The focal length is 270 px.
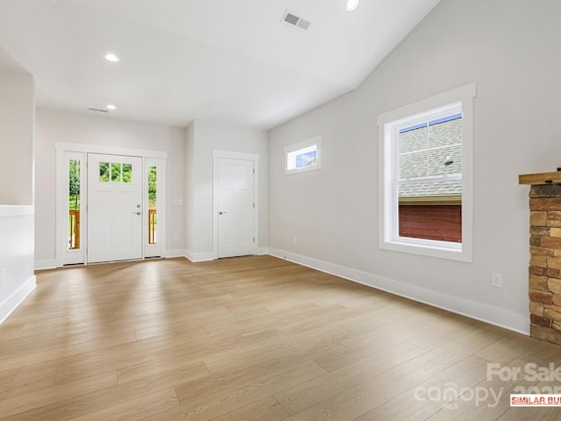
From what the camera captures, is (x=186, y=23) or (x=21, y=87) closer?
(x=186, y=23)

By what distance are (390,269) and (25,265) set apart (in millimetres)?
4452

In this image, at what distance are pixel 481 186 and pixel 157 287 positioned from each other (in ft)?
12.5

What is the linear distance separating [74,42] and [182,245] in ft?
12.6

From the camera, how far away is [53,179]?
4597 millimetres

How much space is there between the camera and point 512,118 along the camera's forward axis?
7.98 ft

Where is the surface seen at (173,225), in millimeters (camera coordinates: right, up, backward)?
(-2227, -305, -5624)

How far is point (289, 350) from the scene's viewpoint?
204 centimetres

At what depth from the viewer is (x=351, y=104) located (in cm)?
401

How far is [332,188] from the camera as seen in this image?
4364mm

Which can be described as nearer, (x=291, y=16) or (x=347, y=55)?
(x=291, y=16)

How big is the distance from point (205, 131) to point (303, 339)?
4.37m

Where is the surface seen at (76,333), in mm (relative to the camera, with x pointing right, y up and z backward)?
(-1710, -1031, -2254)

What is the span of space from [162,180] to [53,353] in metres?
4.00

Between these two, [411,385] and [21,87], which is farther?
[21,87]

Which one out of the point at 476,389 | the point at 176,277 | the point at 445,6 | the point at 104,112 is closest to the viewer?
the point at 476,389

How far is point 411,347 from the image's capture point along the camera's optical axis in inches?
82.6

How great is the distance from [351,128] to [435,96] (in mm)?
1202

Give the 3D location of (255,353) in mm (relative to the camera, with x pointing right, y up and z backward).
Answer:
(-180, -1036, -1988)

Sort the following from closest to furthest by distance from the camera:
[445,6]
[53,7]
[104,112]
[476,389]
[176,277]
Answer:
[476,389] → [53,7] → [445,6] → [176,277] → [104,112]

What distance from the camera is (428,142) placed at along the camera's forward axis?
3191mm

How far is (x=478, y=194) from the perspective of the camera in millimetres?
2645

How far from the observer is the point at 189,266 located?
477 centimetres
